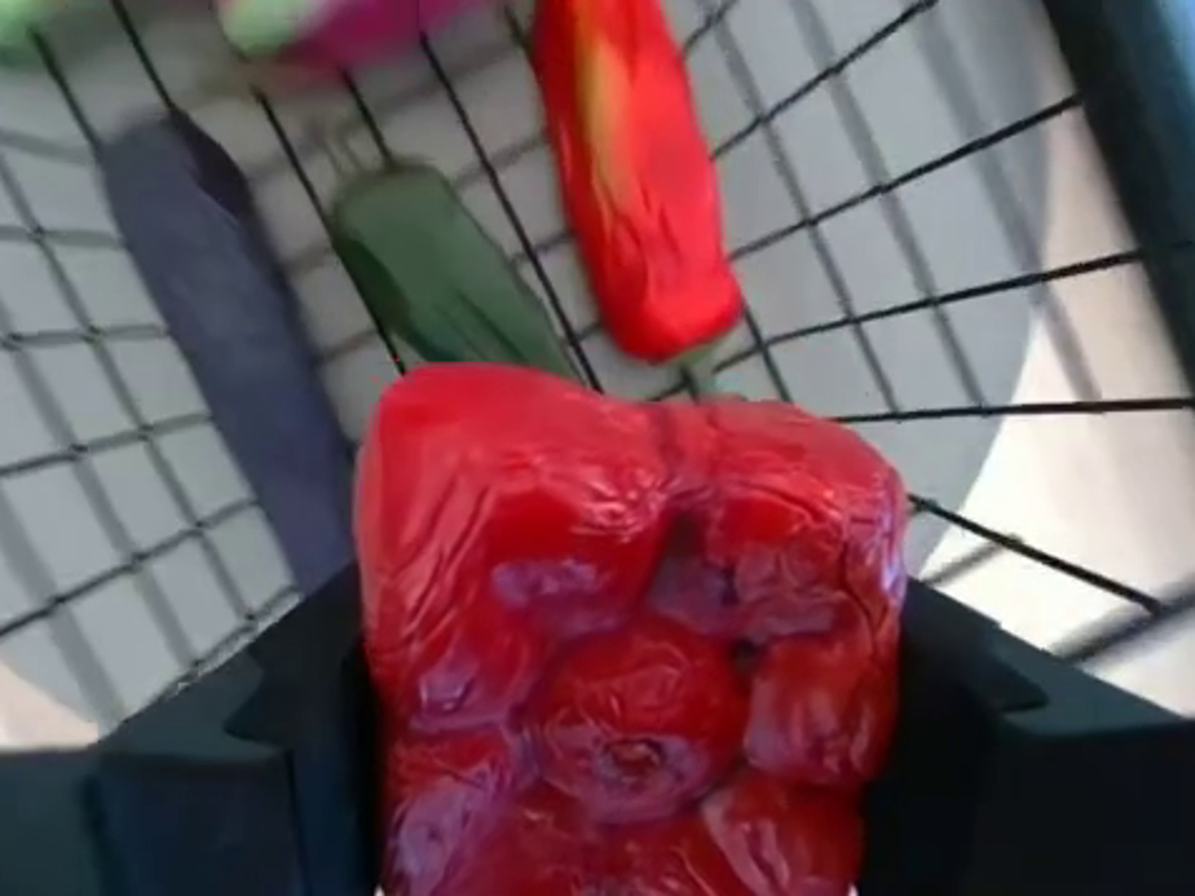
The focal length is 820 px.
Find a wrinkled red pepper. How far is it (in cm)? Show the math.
Pixel: (628, 638)
Opposite edges: (362, 633), (900, 633)
Size in pixels = 900 - 362 = 538 px
True size ≈ 4.8 cm
Distance = focal length * true size / size in pixels = 820 * 4.8 / 538 = 7.3 cm
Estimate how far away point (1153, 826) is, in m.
0.046
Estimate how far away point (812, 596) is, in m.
0.071
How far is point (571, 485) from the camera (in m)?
0.068
